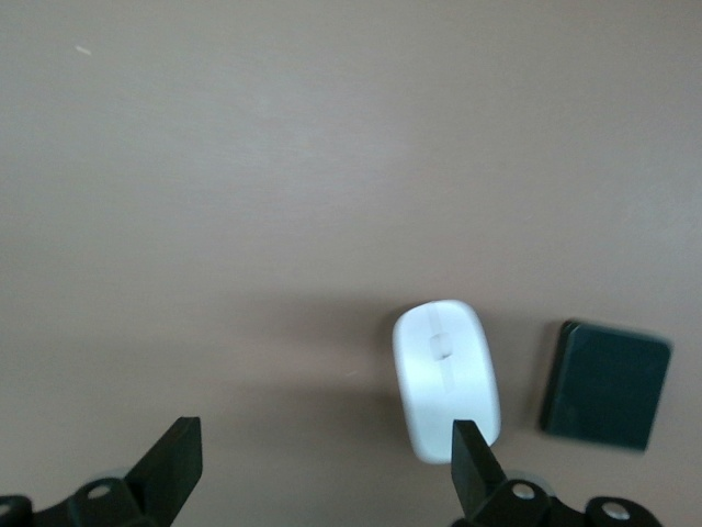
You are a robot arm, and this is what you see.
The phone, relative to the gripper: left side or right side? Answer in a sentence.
With the gripper as reference, the phone sits to the right.
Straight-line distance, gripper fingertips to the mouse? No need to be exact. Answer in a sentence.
The Euclidean distance from the gripper fingertips to the mouse is 0.13 m.
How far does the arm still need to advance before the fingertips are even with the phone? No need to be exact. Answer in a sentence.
Projected onto the approach axis, the distance from the fingertips to the phone comes to 0.12 m.
